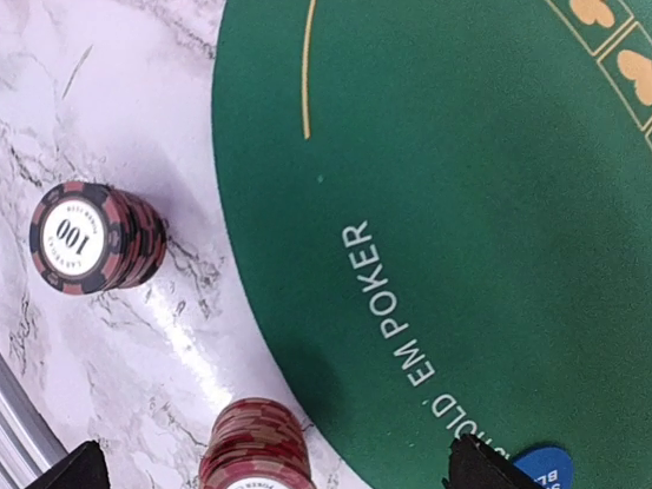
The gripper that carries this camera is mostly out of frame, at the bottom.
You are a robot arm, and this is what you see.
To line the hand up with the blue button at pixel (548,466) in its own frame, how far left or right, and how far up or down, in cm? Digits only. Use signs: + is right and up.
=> 13.1, -6.6
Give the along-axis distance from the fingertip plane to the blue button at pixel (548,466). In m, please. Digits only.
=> 0.029
